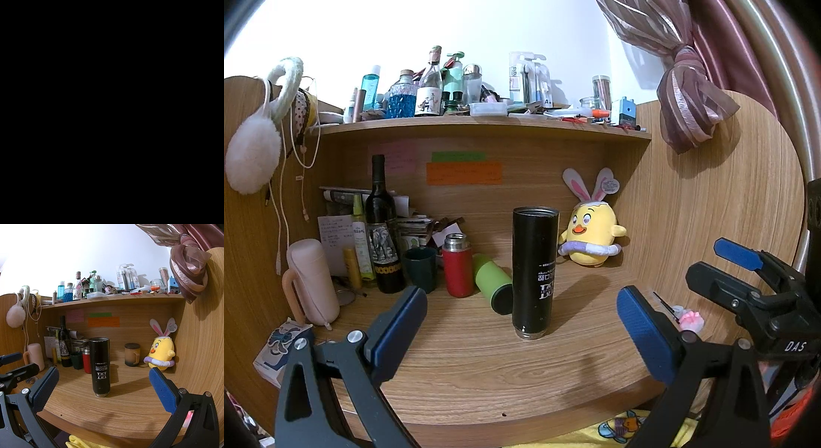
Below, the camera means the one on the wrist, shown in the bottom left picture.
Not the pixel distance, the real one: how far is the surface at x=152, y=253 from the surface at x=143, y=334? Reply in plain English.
As the crow flies, the surface at x=152, y=253 to the surface at x=143, y=334 is 55.3 cm.
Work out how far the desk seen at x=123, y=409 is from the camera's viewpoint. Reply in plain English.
In camera coordinates, the desk seen at x=123, y=409 has a depth of 27.3 cm.
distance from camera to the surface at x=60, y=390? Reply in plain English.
The distance from the camera to the surface at x=60, y=390 is 35.7 cm.
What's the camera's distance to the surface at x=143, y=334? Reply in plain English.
In camera coordinates, the surface at x=143, y=334 has a depth of 62.0 cm.
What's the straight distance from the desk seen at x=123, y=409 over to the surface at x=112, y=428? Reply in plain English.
The Euclidean distance from the desk seen at x=123, y=409 to the surface at x=112, y=428 measures 8.0 cm.
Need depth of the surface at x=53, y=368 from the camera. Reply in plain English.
From the viewpoint of this photo, the surface at x=53, y=368 is 9.6 cm away.
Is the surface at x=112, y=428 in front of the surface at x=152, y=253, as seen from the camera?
yes
